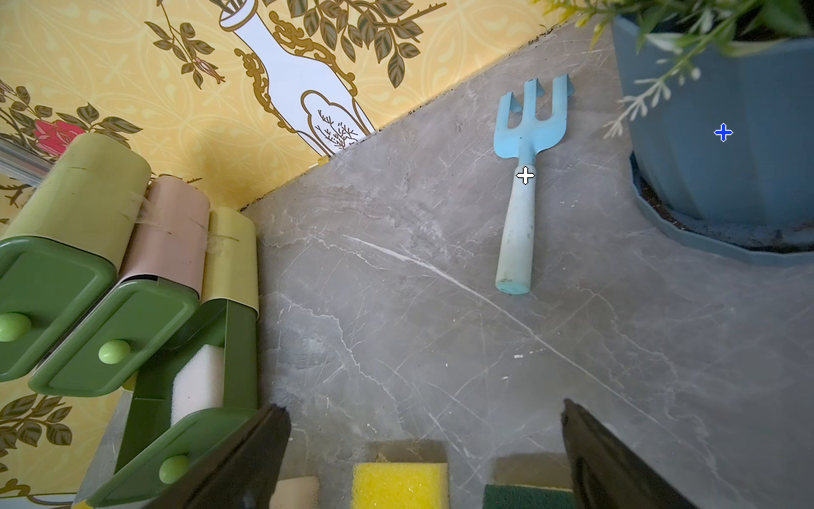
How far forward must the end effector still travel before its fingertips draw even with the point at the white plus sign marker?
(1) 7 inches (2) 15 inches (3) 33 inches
(1) 7 inches
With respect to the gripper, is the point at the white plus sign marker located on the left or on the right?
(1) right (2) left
(1) right
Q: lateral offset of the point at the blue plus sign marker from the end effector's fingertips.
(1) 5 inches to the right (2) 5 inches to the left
(1) 5 inches to the right
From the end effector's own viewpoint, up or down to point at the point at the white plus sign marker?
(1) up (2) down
(1) up
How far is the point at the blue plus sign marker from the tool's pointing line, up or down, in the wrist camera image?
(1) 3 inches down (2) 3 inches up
(2) 3 inches up
